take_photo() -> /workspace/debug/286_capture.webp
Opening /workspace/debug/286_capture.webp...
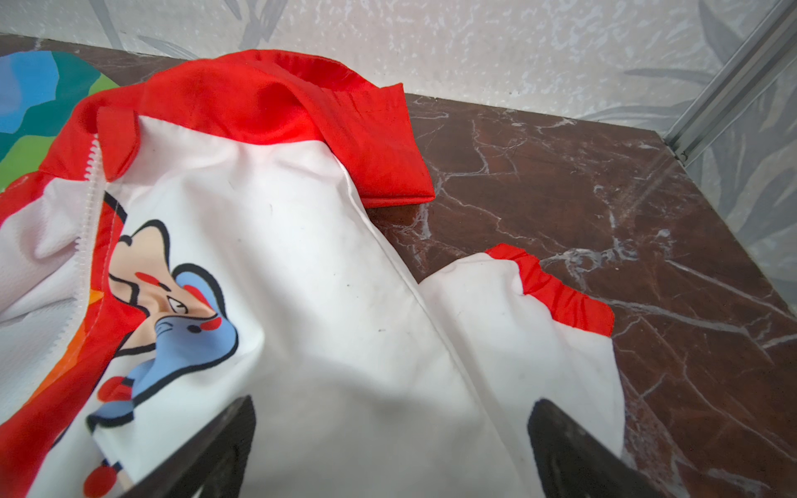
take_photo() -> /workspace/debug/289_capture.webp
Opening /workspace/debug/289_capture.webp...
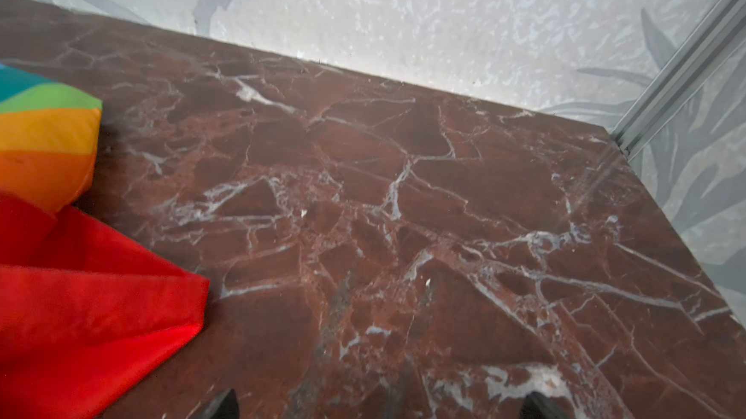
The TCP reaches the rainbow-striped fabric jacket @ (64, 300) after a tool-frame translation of 10.7 centimeters left, 2.5 centimeters up and 2.0 centimeters forward.
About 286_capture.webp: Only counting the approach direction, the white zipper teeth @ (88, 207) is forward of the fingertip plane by 7.9 centimeters.
